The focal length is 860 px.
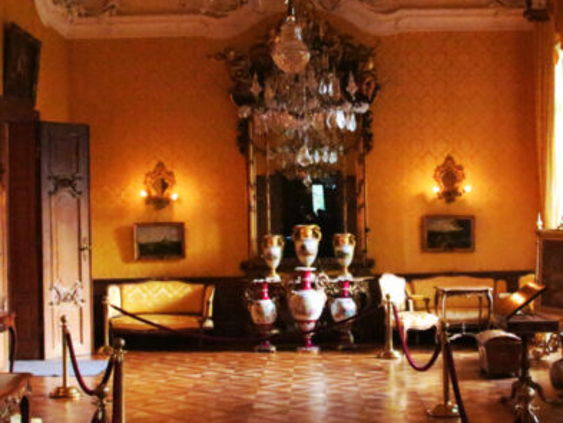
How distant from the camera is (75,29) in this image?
13.7 meters

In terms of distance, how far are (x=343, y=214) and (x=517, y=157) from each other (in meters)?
2.92

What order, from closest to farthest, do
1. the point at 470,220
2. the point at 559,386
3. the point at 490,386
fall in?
the point at 559,386, the point at 490,386, the point at 470,220

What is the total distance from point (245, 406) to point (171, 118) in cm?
638

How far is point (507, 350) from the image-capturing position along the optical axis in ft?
31.7

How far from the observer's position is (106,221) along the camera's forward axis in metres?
13.7

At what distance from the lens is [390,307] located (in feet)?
37.0

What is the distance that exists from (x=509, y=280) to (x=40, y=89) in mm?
7641

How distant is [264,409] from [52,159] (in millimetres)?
4745

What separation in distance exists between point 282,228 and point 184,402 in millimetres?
4985

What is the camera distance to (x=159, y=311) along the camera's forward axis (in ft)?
43.2

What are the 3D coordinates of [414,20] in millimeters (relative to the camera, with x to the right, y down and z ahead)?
(2107, -3011, 13495)

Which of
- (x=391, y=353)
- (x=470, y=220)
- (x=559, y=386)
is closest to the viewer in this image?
(x=559, y=386)

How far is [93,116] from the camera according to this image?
544 inches

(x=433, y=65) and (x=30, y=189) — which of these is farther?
(x=433, y=65)

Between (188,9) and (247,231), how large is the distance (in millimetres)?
3611

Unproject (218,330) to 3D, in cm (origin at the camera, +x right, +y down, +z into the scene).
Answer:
(-96, 182, 1327)

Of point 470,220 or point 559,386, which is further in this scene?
point 470,220

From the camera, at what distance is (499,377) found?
985 centimetres

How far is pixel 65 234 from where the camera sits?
11.5 meters

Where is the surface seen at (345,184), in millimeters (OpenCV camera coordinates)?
(1010, -426, 13418)

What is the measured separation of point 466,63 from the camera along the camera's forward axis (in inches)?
532
